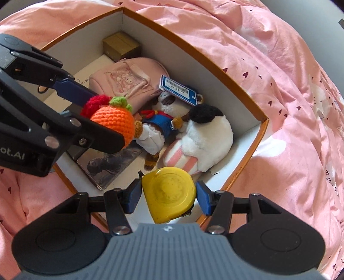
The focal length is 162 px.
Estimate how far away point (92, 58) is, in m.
0.250
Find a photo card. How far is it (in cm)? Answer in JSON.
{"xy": [111, 163], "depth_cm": 21.9}
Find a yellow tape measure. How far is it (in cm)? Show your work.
Pixel: (169, 194)
Endpoints: (162, 167), (178, 217)
Apparent size = √((178 - 162)² + (217 - 167)²) = 52 px
Real size ≈ 4.5 cm
Depth = focal length × real size / apparent size = 162 × 4.5 / 52 = 14.0 cm
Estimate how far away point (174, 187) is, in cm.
13.3
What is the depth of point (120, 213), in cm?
7.0
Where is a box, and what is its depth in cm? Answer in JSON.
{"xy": [242, 94], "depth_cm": 19.0}
